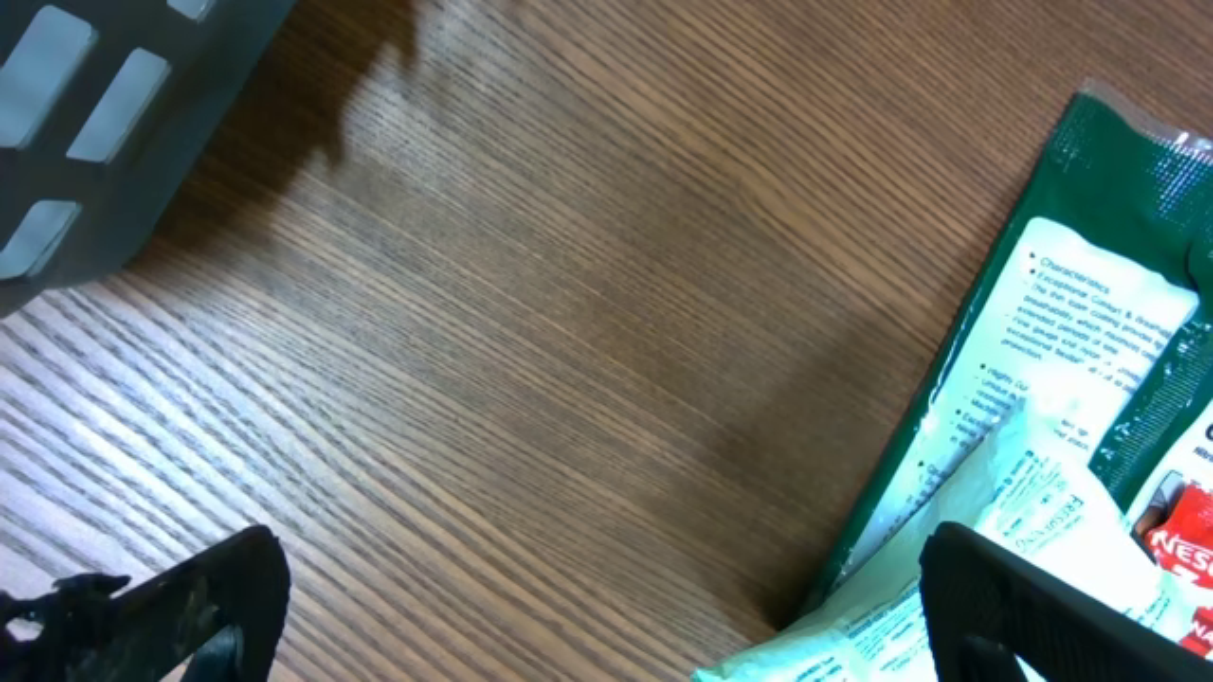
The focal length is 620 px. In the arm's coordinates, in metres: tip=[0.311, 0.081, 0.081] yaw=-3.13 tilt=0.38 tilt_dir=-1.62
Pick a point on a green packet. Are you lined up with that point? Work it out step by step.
Green packet: at (1085, 302)
Where the gripper would land: (598, 430)
Error right in the picture ≈ 0.139 m
Error up in the picture ≈ 0.040 m
Picture right, in the arm's axes = (cos(yaw), sin(yaw)) = (cos(-3.13), sin(-3.13)) = (-1.000, -0.012)
Picture up, in the arm's axes = (-sin(yaw), cos(yaw)) = (0.012, -1.000)
Move = error right × picture right + error up × picture up = 0.139 × (-1.000, -0.012) + 0.040 × (0.012, -1.000) = (-0.139, -0.042) m
Target = tip + move = (0.311, 0.081) + (-0.139, -0.042) = (0.172, 0.039) m
Distance to move = √((-0.139)² + (-0.042)²) = 0.145 m
Lined up (within 0.02 m)? 0.145 ≥ 0.02, so no
